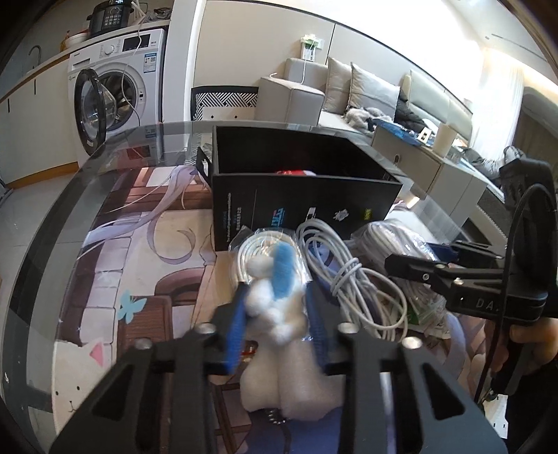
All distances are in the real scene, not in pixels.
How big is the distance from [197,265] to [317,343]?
0.120 m

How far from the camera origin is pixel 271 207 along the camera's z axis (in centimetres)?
16.0

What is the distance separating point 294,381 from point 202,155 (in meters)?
0.192

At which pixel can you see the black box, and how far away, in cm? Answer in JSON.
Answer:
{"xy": [299, 195], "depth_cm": 15.9}

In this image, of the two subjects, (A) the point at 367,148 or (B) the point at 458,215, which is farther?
(B) the point at 458,215

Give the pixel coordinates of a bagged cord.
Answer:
(264, 250)

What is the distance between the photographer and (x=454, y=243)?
16.2 cm

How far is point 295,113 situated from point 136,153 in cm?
83.9

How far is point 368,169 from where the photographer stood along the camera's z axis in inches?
8.90

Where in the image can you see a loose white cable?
(348, 275)

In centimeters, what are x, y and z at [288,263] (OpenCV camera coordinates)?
(0.6, 1.6, 11.1)

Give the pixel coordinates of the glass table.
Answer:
(104,251)

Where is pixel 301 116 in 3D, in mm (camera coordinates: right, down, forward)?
(114, -568, 945)

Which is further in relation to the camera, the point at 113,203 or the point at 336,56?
the point at 336,56

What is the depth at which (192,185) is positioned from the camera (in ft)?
0.798

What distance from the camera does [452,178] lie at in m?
0.647

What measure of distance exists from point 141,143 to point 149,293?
34.1 centimetres

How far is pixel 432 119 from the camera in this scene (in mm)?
1694

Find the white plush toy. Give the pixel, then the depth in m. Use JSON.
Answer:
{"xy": [279, 335], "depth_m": 0.095}

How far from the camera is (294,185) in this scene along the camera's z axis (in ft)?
0.496

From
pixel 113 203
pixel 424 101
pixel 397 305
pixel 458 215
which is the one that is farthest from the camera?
pixel 424 101

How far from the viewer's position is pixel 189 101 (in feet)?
3.742
